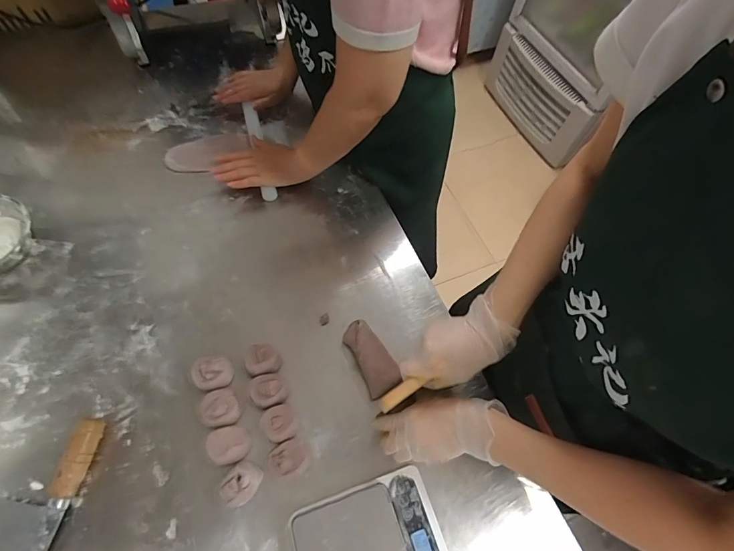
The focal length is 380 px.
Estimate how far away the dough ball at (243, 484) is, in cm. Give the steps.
Edge pixels: (255, 464), (225, 505)
Actual size ≈ 6.3 cm
Apparent size = √((255 - 225)² + (505 - 464)²) = 51 px
Depth = focal length · actual size / apparent size = 380 · 6.3 / 51 = 46.9 cm
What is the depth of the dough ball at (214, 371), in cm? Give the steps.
Edge pixels: (190, 373), (233, 373)
Actual size ≈ 6.2 cm
Apparent size = 233 - 190 = 43 px
Depth = focal length · actual size / apparent size = 380 · 6.2 / 43 = 54.8 cm
